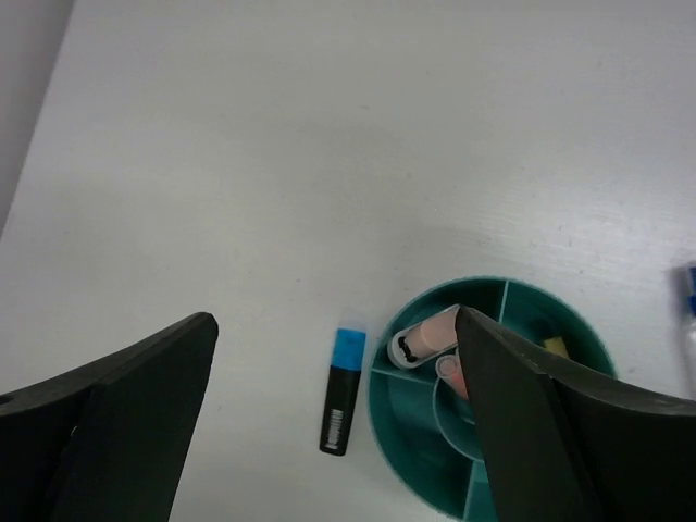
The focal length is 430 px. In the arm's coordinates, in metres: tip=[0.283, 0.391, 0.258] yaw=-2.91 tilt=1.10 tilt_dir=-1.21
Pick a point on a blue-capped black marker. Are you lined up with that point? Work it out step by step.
Blue-capped black marker: pixel (349, 347)
Where the gripper would land, going straight down: (399, 336)
Offset right in the image: about -0.054 m
Offset up in the image: about -0.005 m
Image right, in the arm's axes = (cos(yaw), sin(yaw)) = (cos(-2.91), sin(-2.91)) = (-0.973, -0.230)
Image up, in the arm's axes = (-sin(yaw), cos(yaw)) = (0.230, -0.973)
Move = offset right * image right + offset up * image up = -0.054 * (-0.973, -0.230) + (-0.005) * (0.230, -0.973) = (0.051, 0.017) m
Goal = tip + move = (0.283, 0.391) + (0.051, 0.017) = (0.334, 0.408) m
Distance to move = sqrt(0.051^2 + 0.017^2) = 0.054 m
Lined up (within 0.02 m)? 0.054 >= 0.02, so no
